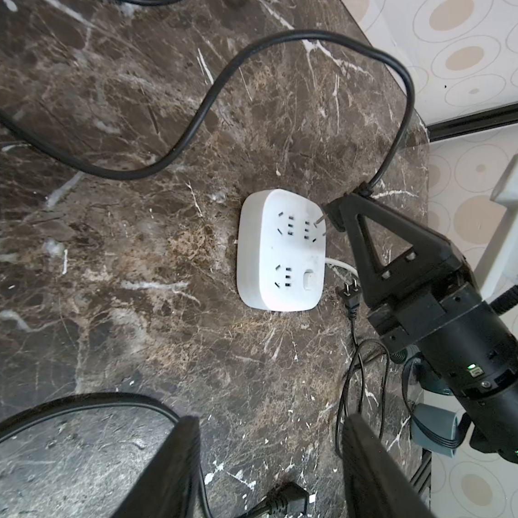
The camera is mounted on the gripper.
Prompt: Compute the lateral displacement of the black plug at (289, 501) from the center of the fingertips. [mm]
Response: 20 mm to the right

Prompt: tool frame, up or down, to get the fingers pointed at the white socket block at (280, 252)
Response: down

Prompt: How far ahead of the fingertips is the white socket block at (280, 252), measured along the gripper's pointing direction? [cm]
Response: 16.9 cm

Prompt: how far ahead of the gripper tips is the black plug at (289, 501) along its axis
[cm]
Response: 9.9 cm

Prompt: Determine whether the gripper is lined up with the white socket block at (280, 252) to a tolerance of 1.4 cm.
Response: no

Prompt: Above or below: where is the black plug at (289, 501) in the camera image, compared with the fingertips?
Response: below

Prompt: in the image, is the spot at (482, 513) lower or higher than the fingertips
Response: lower

